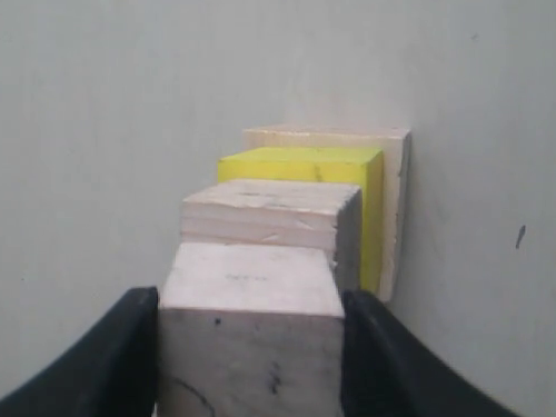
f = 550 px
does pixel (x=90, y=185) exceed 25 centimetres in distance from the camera Yes
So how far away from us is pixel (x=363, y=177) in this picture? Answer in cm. 20.1
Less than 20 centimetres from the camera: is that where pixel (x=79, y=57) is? No
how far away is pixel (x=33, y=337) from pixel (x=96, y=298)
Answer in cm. 7.2
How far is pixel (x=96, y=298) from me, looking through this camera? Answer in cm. 41.3
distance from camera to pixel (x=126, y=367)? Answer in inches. 3.6
